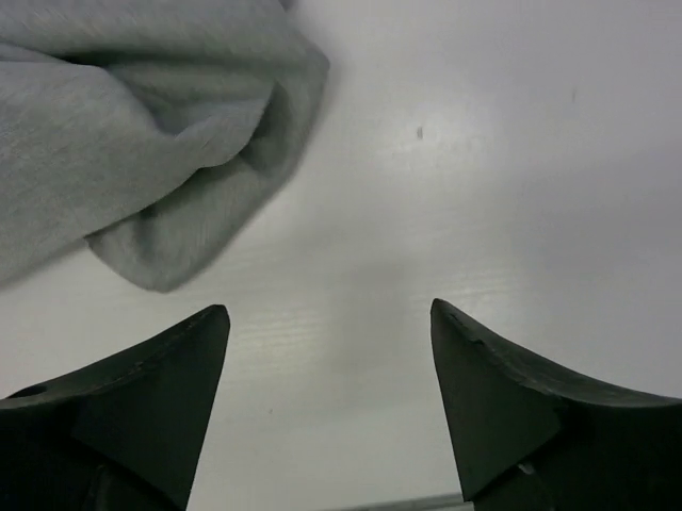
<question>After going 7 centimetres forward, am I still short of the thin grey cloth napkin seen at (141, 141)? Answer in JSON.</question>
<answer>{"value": true}</answer>
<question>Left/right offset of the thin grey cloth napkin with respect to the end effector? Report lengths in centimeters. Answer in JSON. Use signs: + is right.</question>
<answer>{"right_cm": -9.7}</answer>
